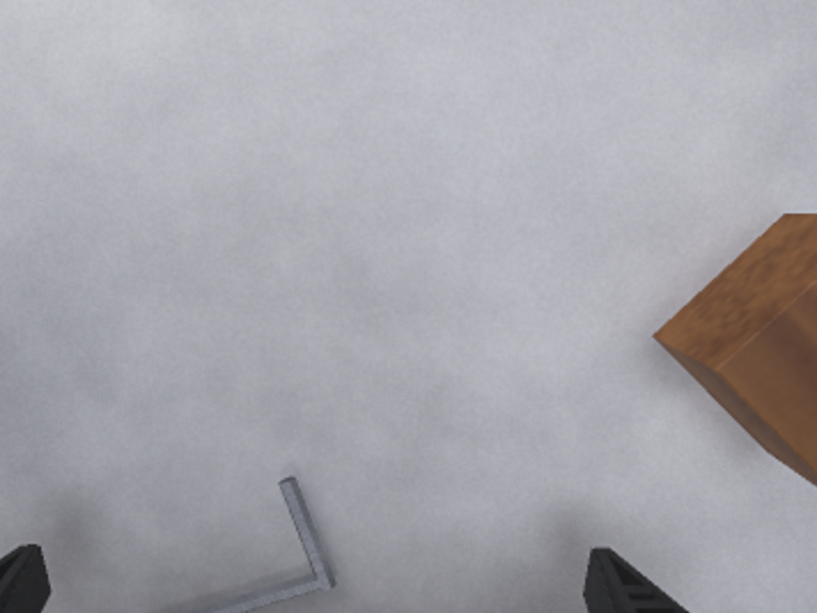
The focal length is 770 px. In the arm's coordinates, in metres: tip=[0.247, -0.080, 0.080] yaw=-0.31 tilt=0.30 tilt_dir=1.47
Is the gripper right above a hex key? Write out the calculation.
Hex key: at (226, 607)
Going straight down, the gripper lands at: (334, 509)
Gap right in the picture ≈ -0.026 m
Gap up in the picture ≈ -0.025 m
Picture right, in the arm's axes = (cos(yaw), sin(yaw)) = (cos(-0.31), sin(-0.31)) = (0.952, -0.305)
Picture up, in the arm's axes = (-sin(yaw), cos(yaw)) = (0.305, 0.952)
Move = gap right * picture right + gap up * picture up = -0.026 * (0.952, -0.305) + (-0.025) * (0.305, 0.952) = (-0.032, -0.016) m
New position = tip + move = (0.247, -0.080) + (-0.032, -0.016) = (0.215, -0.096) m
Length of the move = sqrt((-0.032)^2 + (-0.016)^2) = 0.036 m
Lined up (within 0.02 m)? 0.036 >= 0.02, so no
